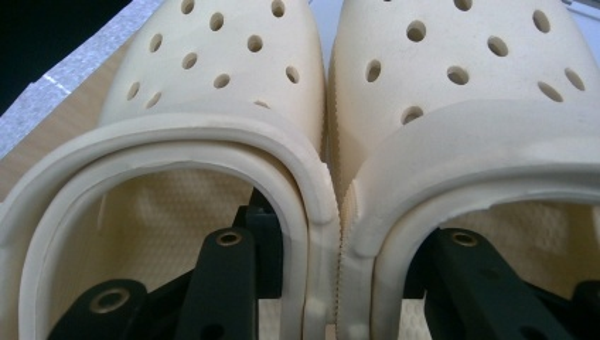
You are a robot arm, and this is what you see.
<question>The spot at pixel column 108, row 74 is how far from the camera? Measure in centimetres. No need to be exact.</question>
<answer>Depth: 46 centimetres.</answer>
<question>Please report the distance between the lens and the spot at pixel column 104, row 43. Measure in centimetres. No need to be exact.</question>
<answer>Somewhere near 138 centimetres.</answer>
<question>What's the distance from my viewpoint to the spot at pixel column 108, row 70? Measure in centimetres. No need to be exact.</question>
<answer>It's roughly 46 centimetres from the lens.</answer>
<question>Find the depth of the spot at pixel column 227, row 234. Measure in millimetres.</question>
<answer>Around 74 millimetres.</answer>
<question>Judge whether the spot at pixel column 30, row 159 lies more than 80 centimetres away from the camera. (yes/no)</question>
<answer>No</answer>
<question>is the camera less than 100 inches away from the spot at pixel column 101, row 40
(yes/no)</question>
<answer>Yes</answer>
